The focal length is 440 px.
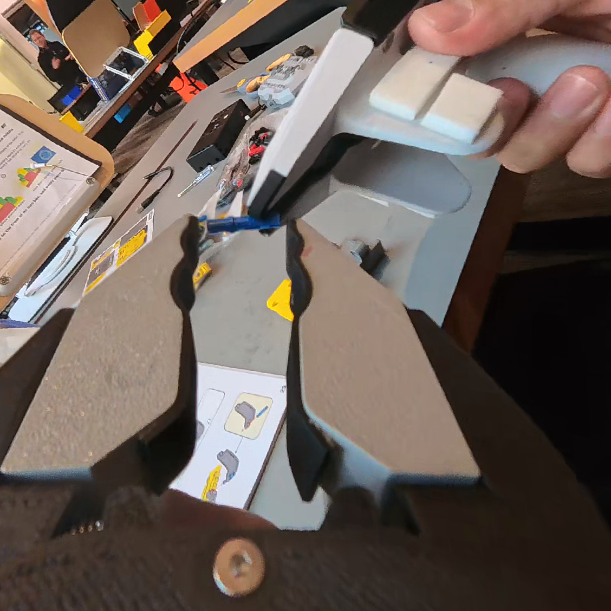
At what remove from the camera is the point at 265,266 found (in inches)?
12.76

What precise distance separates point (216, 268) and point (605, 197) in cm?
96.7

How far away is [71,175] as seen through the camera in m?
0.607

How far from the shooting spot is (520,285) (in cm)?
35.2

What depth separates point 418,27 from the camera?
134mm

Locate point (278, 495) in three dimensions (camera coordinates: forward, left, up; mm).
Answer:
(204, 14, -83)

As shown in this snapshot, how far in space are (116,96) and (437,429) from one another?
2302mm

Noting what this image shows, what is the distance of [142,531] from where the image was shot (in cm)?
5.4

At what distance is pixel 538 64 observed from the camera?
15.5 centimetres

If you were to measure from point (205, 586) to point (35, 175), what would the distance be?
0.704m

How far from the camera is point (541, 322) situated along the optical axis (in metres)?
0.323

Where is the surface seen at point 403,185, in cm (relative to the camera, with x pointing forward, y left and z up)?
(16.1, -3.4, 4.5)

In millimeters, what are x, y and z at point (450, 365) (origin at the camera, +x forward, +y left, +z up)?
(87, -26, -10)

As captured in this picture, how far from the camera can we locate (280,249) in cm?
32.6

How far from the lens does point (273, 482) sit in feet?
0.688
